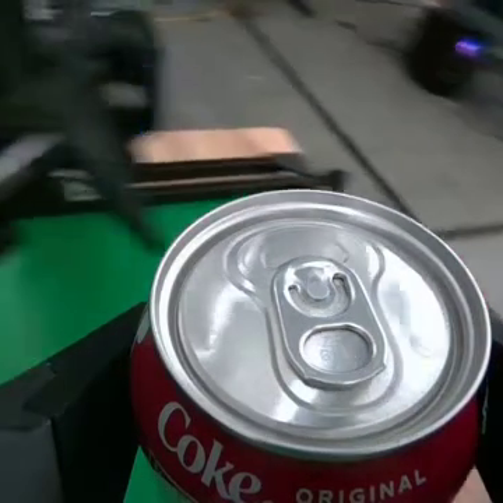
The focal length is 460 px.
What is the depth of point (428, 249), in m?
0.086
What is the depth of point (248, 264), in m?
0.080
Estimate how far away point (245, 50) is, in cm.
340.9
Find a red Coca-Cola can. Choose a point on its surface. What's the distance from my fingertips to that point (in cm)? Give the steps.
Where the fingertips would meet: pixel (307, 325), depth ≈ 10.9 cm
Red Coca-Cola can: pixel (310, 351), depth ≈ 7.1 cm
Ahead = object depth - fingertip depth = 7.1 - 10.9 = -3.8 cm
Right of the fingertips ≈ -0.3 cm
Down from the fingertips ≈ -0.2 cm
Total distance = √(ahead² + right² + down²) = √((-3.8)² + (-0.3)² + (-0.2)²) = 3.8 cm
